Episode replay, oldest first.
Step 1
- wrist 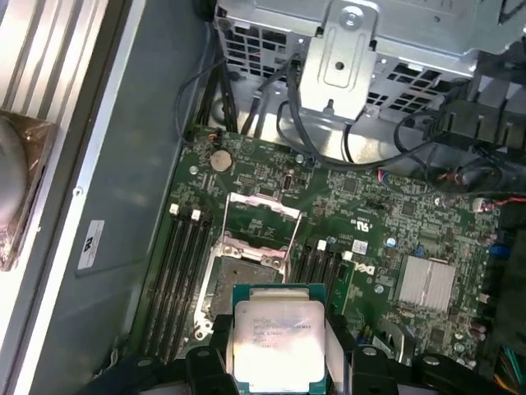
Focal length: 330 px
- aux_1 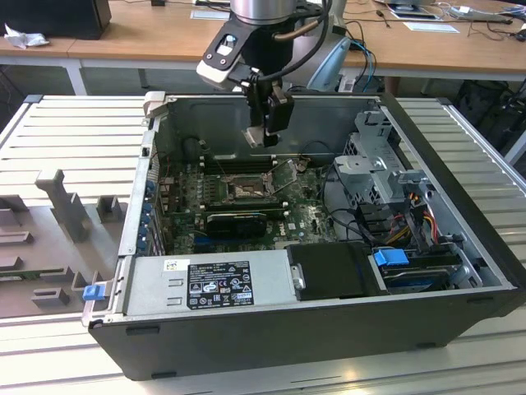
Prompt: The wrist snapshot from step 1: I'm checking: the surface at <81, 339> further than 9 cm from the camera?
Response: Yes.

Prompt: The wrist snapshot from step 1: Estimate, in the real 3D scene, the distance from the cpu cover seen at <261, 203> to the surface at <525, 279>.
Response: The distance is about 22.2 cm.

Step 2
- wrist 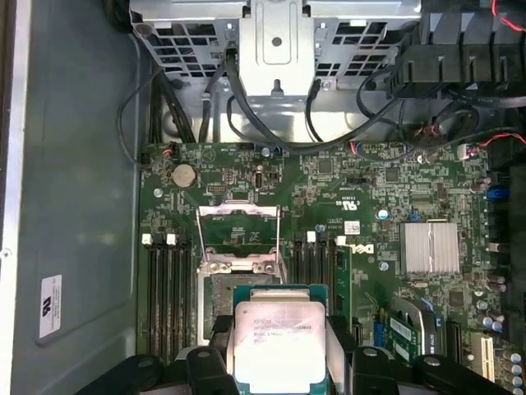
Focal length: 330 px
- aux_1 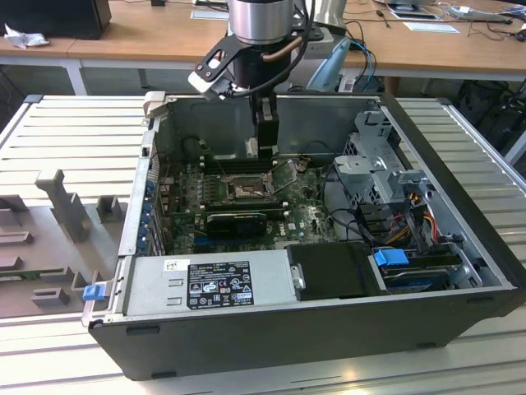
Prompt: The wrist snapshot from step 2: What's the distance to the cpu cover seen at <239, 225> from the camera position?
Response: Looks like 28.2 cm.

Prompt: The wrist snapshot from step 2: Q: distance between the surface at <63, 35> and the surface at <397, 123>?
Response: Around 25.1 cm, point to point.

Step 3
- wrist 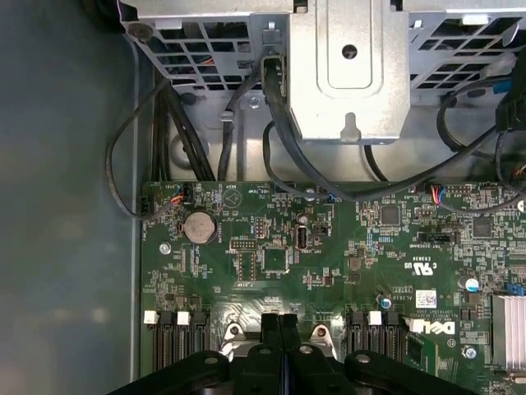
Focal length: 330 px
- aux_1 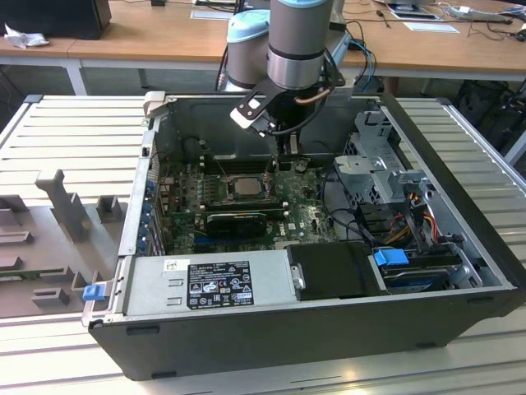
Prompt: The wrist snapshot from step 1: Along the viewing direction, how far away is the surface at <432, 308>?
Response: I'd estimate 28.9 cm.

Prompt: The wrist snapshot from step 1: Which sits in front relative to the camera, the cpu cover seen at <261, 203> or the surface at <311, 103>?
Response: The surface at <311, 103> is nearer the lens.

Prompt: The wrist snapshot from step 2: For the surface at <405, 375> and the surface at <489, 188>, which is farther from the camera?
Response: It's the surface at <489, 188>.

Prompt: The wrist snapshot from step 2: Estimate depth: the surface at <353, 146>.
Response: It's 26.7 cm away.

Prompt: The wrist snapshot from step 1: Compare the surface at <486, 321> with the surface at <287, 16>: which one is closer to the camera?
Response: The surface at <287, 16>, I think.

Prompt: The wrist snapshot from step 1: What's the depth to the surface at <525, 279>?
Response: Approximately 25.2 cm.

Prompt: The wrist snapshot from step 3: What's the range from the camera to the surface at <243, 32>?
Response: 15.0 cm, roughly.

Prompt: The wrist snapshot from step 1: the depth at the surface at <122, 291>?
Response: That's 26.3 cm.

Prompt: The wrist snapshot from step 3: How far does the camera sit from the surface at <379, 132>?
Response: Maybe 13.0 cm.

